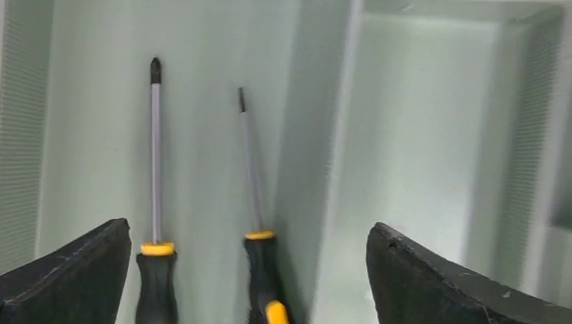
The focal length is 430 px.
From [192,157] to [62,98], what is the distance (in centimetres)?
8.2

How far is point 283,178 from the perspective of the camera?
0.227m

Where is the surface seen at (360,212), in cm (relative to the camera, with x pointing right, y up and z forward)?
(4.9, -3.4, 29.0)

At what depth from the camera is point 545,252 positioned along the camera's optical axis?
0.414m

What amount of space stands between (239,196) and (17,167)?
118 mm

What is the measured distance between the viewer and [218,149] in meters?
0.228

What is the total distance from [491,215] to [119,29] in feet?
0.823

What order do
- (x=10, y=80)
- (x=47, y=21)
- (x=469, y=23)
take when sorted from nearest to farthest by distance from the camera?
(x=10, y=80) → (x=47, y=21) → (x=469, y=23)

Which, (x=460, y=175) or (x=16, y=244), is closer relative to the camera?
(x=16, y=244)

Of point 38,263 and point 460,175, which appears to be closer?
point 38,263

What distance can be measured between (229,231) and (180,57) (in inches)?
3.80

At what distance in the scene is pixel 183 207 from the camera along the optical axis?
0.228 meters

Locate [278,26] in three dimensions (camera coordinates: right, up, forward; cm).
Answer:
(-0.5, 7.0, 22.7)

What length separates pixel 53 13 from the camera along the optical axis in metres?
0.230

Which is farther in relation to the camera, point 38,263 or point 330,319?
point 330,319

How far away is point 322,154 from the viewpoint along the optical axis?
204 mm

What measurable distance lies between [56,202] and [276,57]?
0.146m

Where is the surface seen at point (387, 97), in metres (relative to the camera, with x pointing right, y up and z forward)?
(0.065, 0.042, 0.289)

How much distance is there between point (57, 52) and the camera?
23.1 centimetres

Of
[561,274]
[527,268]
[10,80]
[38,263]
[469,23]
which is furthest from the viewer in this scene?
[561,274]

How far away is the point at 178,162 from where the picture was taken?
0.749 feet

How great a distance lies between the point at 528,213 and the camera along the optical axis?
0.258m

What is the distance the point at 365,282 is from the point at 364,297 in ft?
0.033
